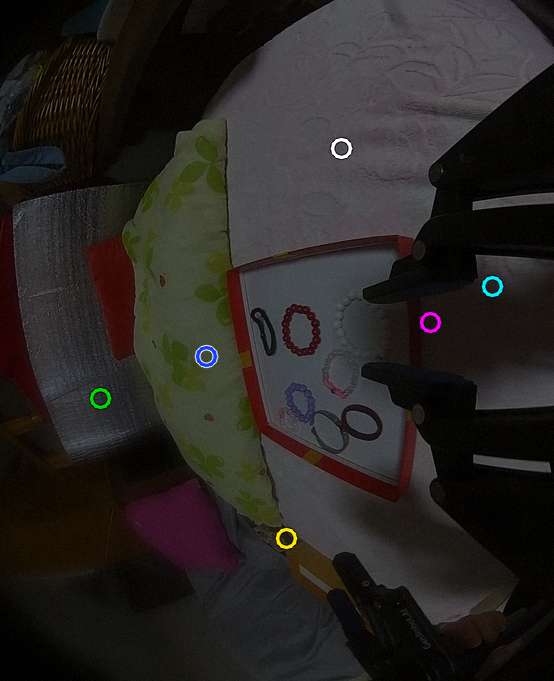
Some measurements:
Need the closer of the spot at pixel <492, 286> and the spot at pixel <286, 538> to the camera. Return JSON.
{"estimate": "spot at pixel <492, 286>"}
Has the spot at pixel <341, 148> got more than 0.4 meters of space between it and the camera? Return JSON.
{"estimate": false}
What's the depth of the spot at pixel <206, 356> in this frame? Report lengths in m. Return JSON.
{"estimate_m": 0.414}
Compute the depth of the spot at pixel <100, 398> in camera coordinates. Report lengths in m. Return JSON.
{"estimate_m": 0.743}
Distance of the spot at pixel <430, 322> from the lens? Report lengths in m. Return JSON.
{"estimate_m": 0.196}
